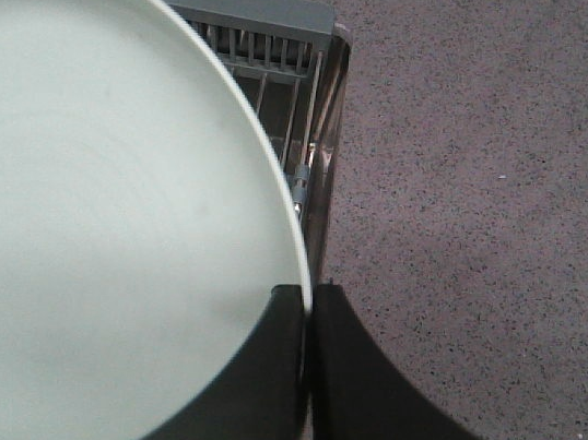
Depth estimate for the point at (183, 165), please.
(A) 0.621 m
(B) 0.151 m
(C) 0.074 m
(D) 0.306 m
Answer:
B
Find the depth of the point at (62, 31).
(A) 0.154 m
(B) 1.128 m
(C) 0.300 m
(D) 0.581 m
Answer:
A
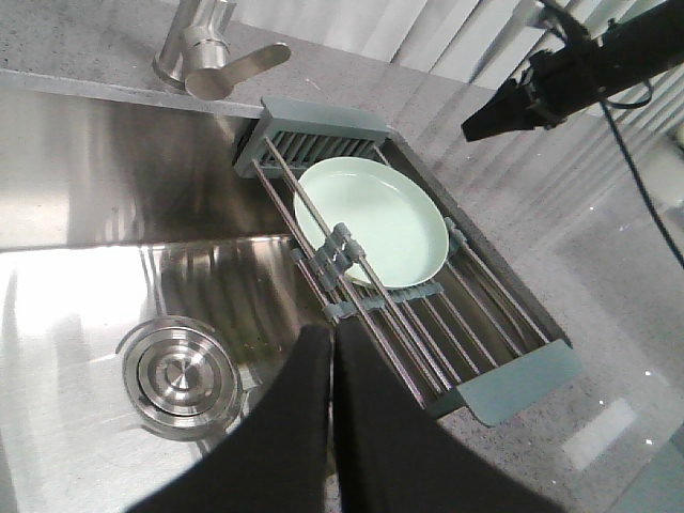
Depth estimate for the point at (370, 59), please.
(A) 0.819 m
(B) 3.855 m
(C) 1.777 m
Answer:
A
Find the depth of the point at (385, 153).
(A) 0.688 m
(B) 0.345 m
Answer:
A
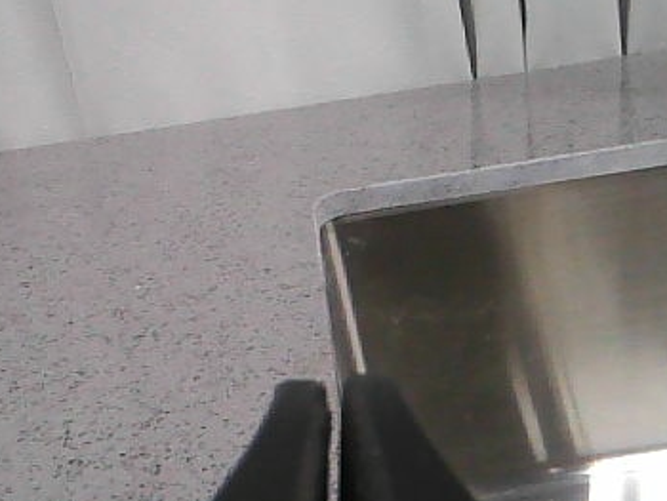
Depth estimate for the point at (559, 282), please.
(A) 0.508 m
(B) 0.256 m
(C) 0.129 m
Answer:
A
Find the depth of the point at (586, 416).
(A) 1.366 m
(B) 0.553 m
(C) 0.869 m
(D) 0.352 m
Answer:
B
